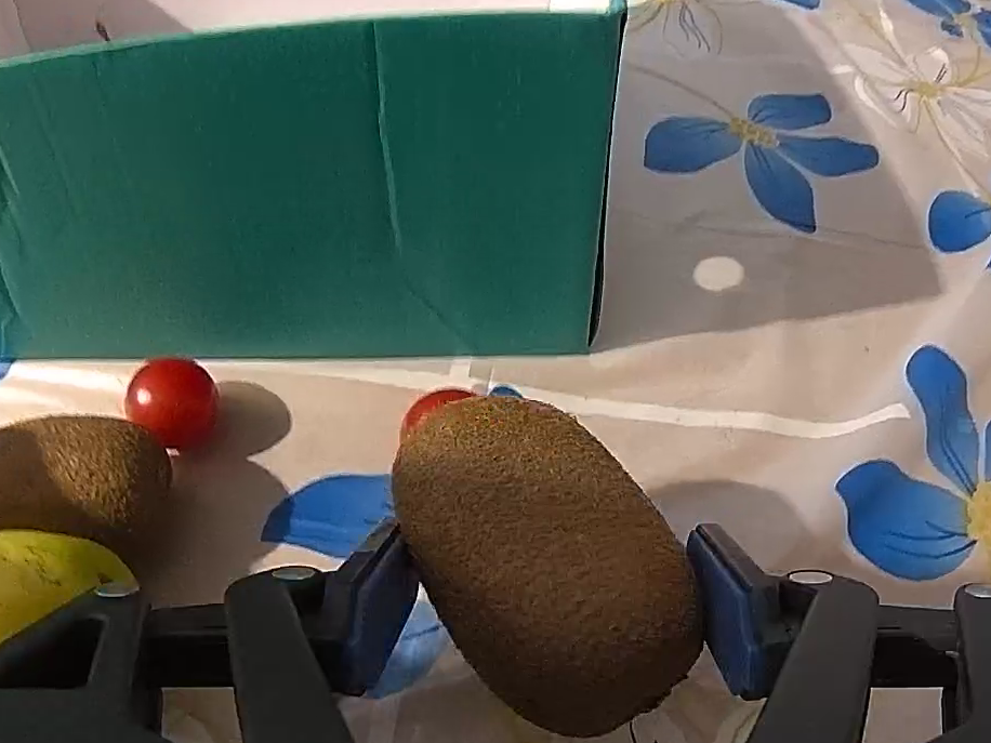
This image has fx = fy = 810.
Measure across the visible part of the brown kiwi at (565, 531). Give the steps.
Physical size ≈ 3.7 cm
Edge pixels: (444, 625), (633, 480)
Size in pixels = √((633 - 444)² + (625 - 480)²) = 238 px
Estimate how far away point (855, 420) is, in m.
0.23
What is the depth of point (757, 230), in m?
0.28
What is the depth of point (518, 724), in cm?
16.7
